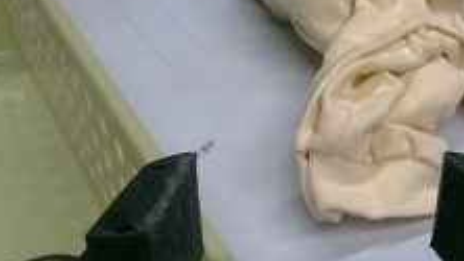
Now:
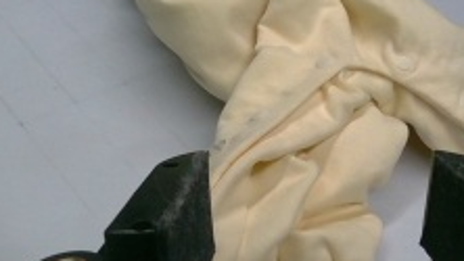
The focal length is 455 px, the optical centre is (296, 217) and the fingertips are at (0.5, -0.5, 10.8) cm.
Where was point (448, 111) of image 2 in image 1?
out of view
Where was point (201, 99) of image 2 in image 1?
[303, 57]
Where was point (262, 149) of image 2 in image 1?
[365, 61]
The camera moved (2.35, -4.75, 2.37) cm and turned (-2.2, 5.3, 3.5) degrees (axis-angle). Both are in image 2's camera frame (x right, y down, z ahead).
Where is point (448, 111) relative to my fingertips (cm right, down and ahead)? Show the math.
In image 1: out of view, so can't triangulate
Estimated depth ≈ 27.0 cm
Right of the camera = (x - centre x) · depth / focal length = (448 - 296) · 27.0 / 455 = 9.0 cm
Down from the camera = (y - centre y) · depth / focal length = (111 - 217) · 27.0 / 455 = -6.3 cm
From the fingertips = (right, down, depth) - fingertips = (9.0, -6.3, 27.0) - (0.5, -0.5, 10.8) = (8.5, -5.8, 16.2) cm
Is that point where the fingertips would close? no
